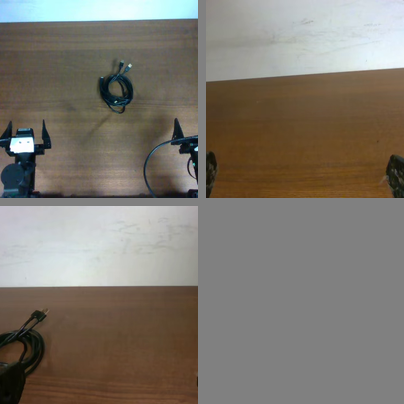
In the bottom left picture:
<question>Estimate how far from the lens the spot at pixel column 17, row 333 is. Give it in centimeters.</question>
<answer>about 39.6 centimeters</answer>
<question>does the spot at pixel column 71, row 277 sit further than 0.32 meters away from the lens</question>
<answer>yes</answer>
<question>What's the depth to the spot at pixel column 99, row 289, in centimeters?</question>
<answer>about 61.3 centimeters</answer>
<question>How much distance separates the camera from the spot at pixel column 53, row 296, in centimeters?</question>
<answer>about 59.0 centimeters</answer>
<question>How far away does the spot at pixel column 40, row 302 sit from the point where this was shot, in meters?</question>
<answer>about 0.556 meters</answer>
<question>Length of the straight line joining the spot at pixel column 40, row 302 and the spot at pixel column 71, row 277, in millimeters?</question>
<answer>about 148 millimeters</answer>
